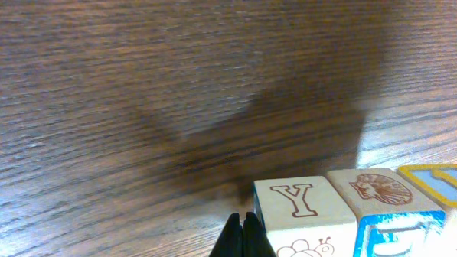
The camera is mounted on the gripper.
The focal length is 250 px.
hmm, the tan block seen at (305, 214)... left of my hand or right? right
